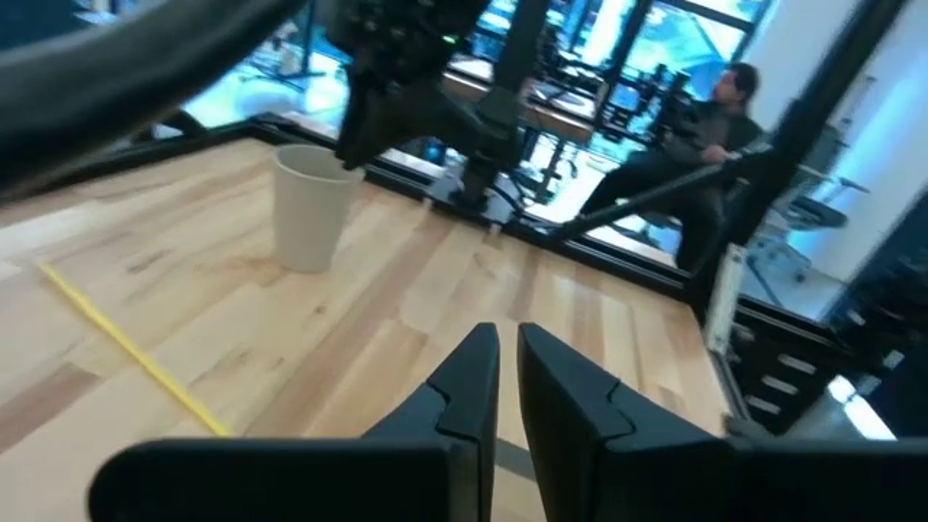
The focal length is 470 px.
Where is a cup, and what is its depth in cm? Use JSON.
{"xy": [313, 186], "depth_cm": 42.9}
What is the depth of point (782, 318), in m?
0.713
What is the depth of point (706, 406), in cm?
49.5
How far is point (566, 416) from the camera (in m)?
0.071
